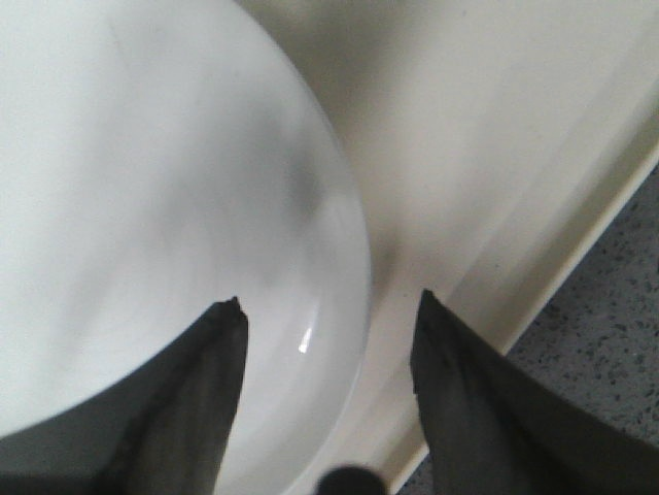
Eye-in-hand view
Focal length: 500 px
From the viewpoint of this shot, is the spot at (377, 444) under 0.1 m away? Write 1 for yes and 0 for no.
0
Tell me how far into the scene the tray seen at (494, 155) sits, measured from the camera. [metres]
0.144 m
